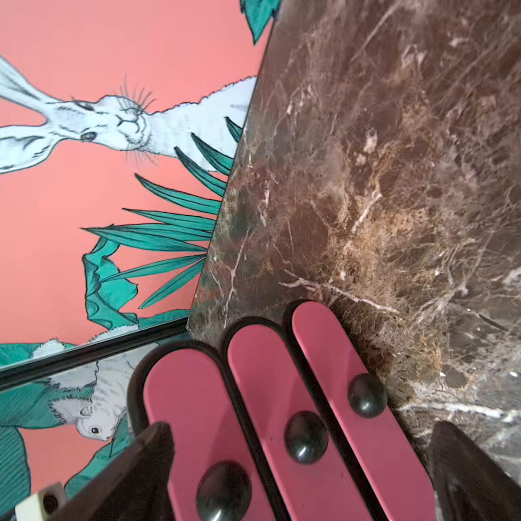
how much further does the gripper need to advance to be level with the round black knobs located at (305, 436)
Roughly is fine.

6cm or so.

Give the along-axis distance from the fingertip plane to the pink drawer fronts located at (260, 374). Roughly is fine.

10cm or so.

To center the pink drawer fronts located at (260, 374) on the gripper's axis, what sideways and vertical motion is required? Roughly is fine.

Move 3cm to the left and 8cm down.

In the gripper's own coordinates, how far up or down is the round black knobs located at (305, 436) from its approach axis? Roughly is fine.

You'd move 9cm down.

